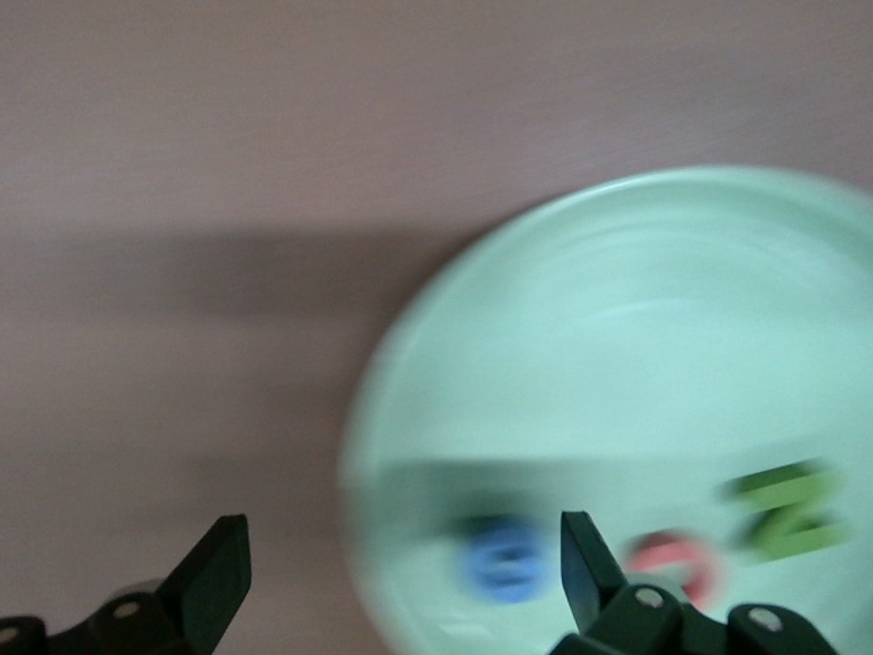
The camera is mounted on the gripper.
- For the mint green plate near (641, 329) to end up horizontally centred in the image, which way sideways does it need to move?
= left
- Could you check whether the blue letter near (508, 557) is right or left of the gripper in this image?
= right
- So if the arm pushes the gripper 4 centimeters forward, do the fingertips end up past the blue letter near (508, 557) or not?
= yep
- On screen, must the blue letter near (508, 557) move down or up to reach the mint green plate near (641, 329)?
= up
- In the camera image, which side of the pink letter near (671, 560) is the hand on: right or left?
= left
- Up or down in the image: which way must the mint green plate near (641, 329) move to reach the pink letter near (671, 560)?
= down
